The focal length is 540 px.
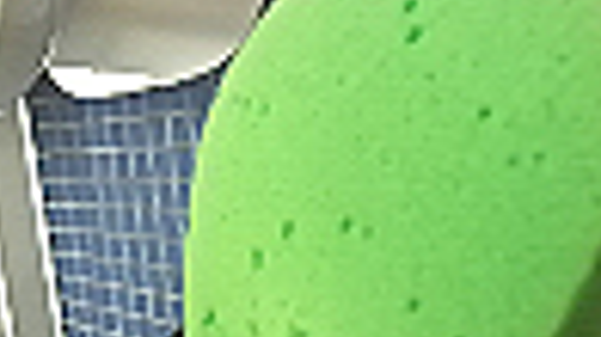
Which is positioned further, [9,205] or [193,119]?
[9,205]

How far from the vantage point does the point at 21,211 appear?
3.688 feet

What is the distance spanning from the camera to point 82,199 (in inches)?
41.36

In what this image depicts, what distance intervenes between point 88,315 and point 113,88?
1.582 feet

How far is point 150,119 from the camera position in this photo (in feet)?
2.990

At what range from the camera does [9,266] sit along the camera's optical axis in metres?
1.101

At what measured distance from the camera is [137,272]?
977mm

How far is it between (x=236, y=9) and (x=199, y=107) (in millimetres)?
178

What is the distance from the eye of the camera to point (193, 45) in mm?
732

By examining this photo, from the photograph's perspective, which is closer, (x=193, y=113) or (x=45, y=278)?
(x=193, y=113)

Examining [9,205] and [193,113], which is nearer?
[193,113]

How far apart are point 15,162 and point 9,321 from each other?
0.334 m

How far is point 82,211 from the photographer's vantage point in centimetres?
105.5

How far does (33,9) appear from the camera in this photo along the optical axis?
1.538 feet

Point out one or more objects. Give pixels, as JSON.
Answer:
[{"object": "bright green sponge", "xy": [420, 217]}]

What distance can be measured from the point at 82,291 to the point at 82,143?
30.7 cm

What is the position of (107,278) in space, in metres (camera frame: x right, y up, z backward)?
(-0.378, -0.217, -1.034)

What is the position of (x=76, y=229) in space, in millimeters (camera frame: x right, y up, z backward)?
(-453, -125, -1078)
